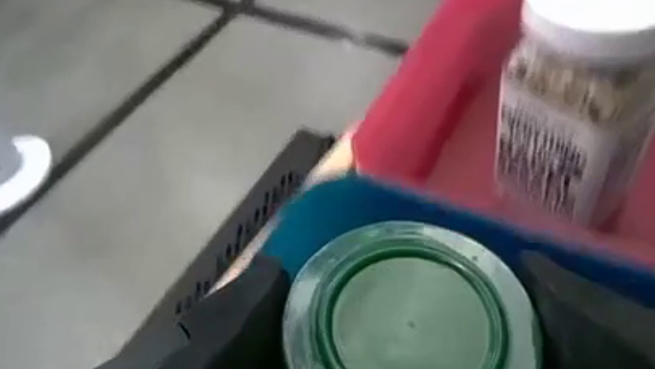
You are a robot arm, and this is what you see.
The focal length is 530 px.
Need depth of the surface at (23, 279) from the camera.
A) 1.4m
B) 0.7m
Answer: A)
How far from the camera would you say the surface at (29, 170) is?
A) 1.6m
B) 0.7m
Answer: A)
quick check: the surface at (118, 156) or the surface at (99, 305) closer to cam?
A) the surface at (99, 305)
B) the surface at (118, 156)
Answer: A)
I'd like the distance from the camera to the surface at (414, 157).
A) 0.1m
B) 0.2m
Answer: B)
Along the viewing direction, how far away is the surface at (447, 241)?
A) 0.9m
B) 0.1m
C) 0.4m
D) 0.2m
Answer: B)
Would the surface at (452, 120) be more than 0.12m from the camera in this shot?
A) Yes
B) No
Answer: A)
